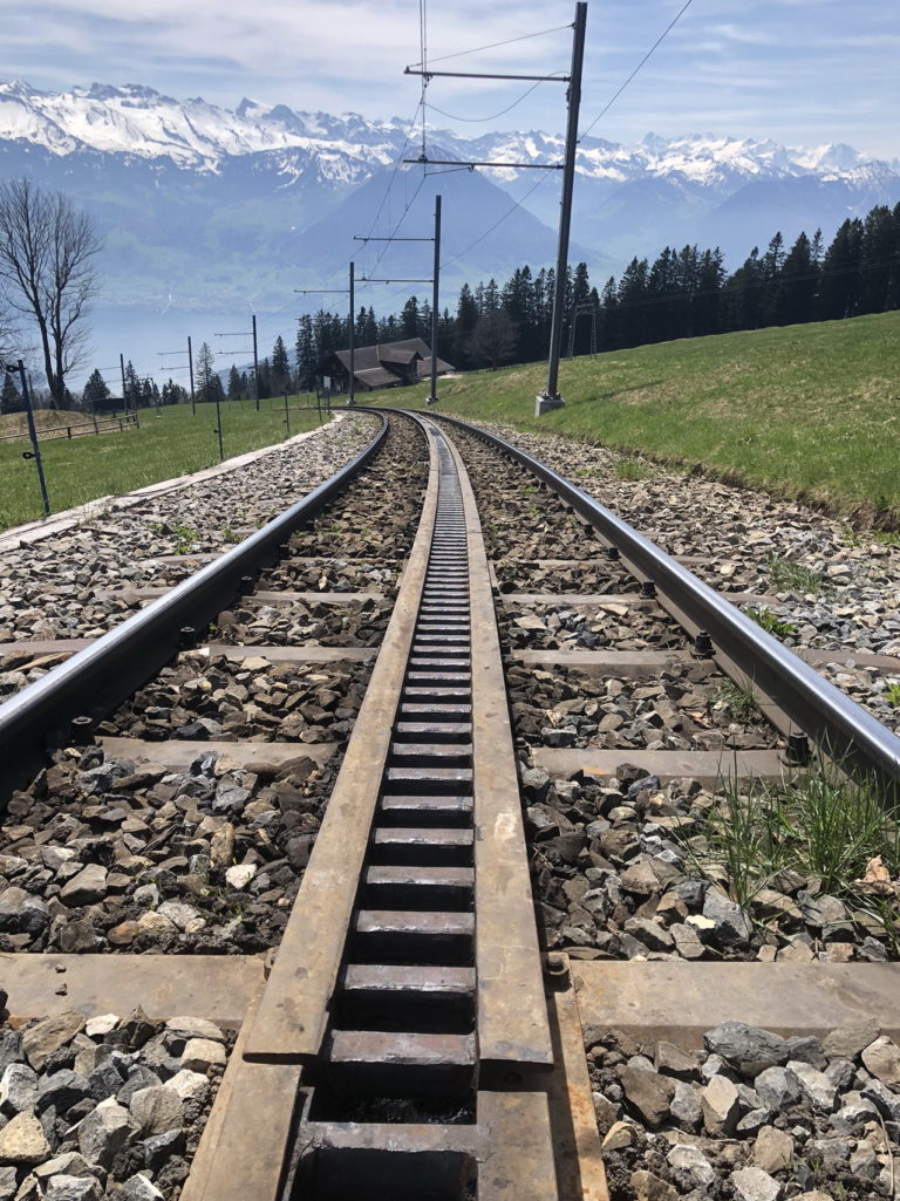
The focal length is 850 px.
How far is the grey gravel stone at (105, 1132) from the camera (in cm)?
145.5
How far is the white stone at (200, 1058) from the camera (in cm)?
163.1
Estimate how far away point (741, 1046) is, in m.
1.68
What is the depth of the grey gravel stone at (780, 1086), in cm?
158.2
